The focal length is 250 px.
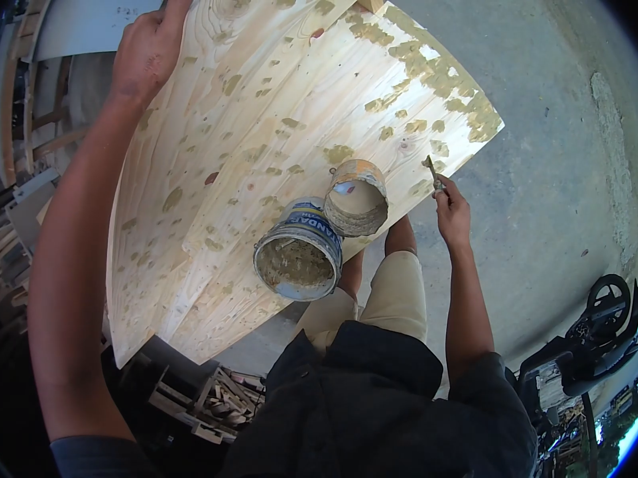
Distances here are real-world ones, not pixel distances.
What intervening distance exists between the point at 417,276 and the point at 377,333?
203 mm

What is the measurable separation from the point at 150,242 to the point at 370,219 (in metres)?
0.472

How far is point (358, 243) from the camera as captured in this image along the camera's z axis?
66.0cm

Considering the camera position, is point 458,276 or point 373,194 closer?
point 458,276

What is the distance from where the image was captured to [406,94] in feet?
1.442

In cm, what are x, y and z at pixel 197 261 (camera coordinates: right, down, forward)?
(-43.5, 8.0, 81.3)

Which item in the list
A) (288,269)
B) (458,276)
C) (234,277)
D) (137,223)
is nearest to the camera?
(137,223)

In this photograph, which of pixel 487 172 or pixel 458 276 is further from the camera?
pixel 487 172

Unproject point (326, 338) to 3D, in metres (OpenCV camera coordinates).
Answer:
(0.016, 0.203, 0.478)

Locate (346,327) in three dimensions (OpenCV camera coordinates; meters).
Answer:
(0.056, 0.178, 0.475)

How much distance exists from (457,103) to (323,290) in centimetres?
51.6

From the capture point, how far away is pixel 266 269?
55.6cm

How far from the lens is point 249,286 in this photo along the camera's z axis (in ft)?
2.704

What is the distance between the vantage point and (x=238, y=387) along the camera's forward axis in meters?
2.396

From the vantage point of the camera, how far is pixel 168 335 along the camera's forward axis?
123.8 cm

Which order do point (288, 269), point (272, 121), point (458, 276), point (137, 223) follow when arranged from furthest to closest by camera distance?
point (288, 269), point (272, 121), point (458, 276), point (137, 223)

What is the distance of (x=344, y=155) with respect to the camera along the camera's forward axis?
1.760ft

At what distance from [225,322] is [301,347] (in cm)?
66.7

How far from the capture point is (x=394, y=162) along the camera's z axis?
526 millimetres

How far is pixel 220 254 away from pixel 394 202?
21.89 inches

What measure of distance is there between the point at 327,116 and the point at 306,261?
0.368 meters

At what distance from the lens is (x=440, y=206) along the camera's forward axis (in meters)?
0.403
